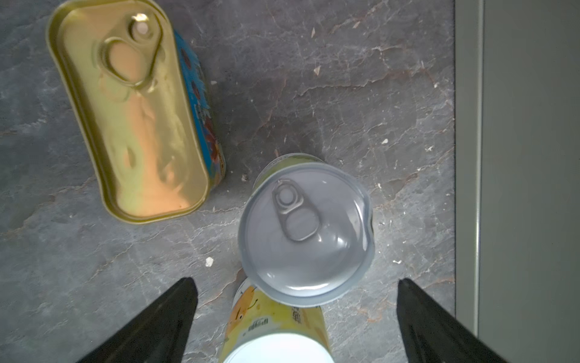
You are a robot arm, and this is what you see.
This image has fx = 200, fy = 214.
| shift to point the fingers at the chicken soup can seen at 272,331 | left 1 cm, down 4 cm |
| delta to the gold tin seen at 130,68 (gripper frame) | left 8 cm, up 9 cm, forward 5 cm |
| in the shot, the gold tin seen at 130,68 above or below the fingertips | above |
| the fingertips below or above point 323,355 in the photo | above |
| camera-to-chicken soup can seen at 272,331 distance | 12 cm |
